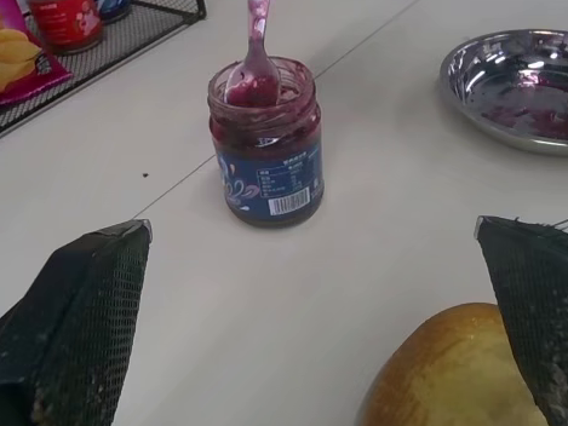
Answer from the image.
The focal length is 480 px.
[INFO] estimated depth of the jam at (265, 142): 9.3in
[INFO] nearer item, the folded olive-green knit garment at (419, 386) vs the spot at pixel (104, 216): Not found
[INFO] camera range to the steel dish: 13.2in
